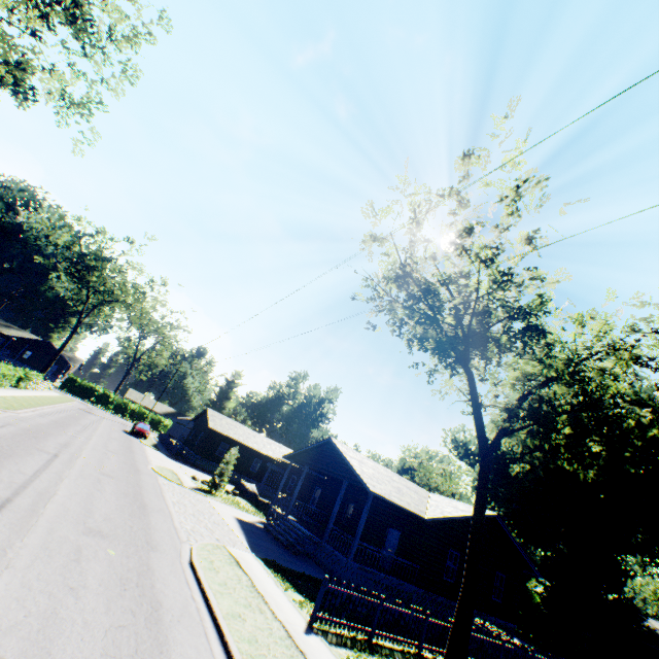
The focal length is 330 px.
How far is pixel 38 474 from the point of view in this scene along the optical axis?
38.4ft

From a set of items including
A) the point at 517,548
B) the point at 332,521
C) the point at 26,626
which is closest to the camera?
the point at 26,626

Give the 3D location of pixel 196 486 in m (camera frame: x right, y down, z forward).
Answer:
(-9.74, 11.47, 24.06)

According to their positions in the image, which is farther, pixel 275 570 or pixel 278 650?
pixel 275 570

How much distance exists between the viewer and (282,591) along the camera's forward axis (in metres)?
11.3

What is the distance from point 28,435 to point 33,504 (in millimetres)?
9853

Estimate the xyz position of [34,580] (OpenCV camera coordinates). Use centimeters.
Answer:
(-552, 469, 616)

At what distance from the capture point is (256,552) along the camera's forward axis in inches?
589

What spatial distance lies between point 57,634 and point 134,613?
67.9 inches

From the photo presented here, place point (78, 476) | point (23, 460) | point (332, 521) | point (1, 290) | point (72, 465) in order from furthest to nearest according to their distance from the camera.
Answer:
point (1, 290)
point (332, 521)
point (72, 465)
point (78, 476)
point (23, 460)

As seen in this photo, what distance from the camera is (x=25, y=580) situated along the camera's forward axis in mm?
6047

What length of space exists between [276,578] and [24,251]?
100431 millimetres

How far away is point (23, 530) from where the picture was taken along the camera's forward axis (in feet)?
25.1

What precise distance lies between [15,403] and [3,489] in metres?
19.0

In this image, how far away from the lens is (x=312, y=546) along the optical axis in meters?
18.5

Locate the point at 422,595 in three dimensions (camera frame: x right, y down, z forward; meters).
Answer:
(5.23, 14.94, 18.50)

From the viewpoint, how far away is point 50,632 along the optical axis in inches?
203

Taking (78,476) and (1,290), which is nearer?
(78,476)

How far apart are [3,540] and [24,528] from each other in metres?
0.90

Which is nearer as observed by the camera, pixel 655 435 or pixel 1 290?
pixel 655 435

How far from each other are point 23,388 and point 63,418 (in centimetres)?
949

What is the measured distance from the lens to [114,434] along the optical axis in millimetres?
32688

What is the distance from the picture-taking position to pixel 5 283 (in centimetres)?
7875
